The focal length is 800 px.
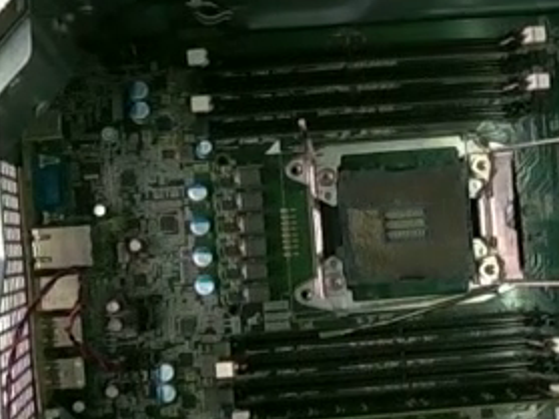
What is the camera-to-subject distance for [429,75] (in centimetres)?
36.6

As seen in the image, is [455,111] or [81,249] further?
[455,111]

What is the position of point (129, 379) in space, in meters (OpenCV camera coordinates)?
(-0.066, 0.075, 0.345)

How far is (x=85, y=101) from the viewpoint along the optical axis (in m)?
0.35

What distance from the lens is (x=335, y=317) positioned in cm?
35.7

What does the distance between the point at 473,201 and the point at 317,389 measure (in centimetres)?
10.9

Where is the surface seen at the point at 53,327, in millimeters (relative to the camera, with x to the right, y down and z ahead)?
(-96, 50, 328)

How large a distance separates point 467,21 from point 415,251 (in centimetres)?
10.7

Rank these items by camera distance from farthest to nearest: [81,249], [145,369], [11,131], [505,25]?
[505,25] → [145,369] → [81,249] → [11,131]

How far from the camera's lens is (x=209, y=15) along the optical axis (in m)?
0.33

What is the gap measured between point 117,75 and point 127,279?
0.298 ft

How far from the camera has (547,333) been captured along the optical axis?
0.36 m

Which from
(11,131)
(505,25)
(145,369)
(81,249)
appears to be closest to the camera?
(11,131)

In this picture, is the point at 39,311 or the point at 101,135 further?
the point at 101,135

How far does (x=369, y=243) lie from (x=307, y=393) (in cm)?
7.2

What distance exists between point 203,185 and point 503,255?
13.5 centimetres

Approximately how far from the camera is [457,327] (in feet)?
1.19

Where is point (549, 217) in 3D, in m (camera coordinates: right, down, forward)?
(0.122, 0.004, 0.372)

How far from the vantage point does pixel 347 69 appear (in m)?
0.36

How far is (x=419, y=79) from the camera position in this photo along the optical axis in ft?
1.20

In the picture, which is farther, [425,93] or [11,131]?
[425,93]

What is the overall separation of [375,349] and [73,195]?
151 mm

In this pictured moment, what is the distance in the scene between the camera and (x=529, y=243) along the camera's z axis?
37.0 cm
